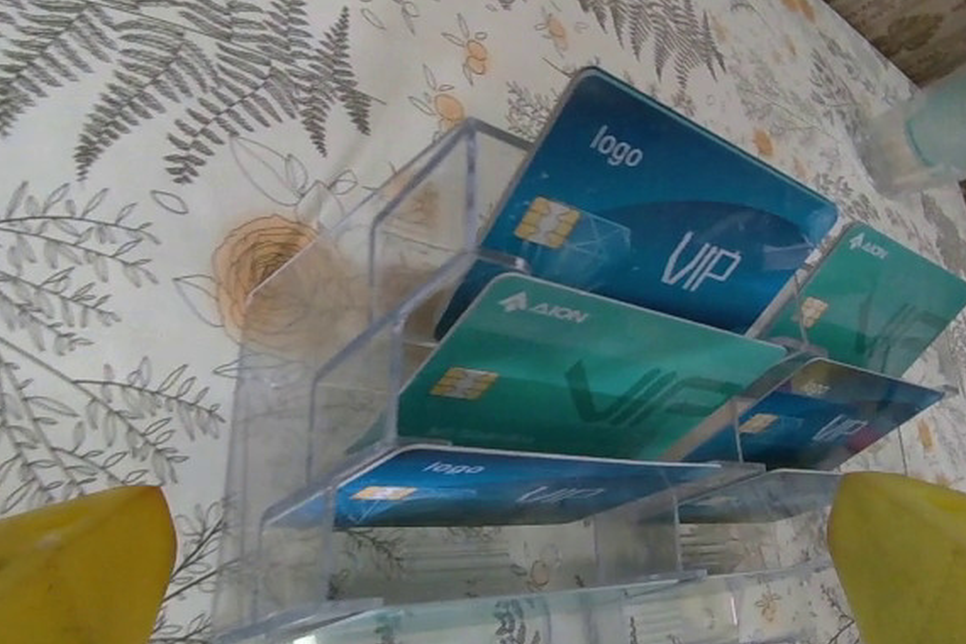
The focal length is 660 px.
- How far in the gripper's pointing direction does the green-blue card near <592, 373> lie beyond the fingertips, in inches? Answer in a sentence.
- Measured along the approach axis, the fingertips are short of the green-blue card near <592, 373> by 1.6 in.
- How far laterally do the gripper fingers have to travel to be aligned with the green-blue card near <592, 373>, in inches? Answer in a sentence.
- Compared with the fingertips, the green-blue card near <592, 373> sits off to the side by 0.8 in right.
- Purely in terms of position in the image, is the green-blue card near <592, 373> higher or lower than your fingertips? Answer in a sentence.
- In the image, the green-blue card near <592, 373> appears higher than the fingertips.
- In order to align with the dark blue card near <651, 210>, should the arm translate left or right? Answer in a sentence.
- Horizontally, the dark blue card near <651, 210> is offset from the gripper to the right.
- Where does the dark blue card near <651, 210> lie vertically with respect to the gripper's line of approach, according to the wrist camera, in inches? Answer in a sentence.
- According to the wrist camera, the dark blue card near <651, 210> sits relative to the claw's center line at 1.1 in up.
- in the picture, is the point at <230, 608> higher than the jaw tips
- No.
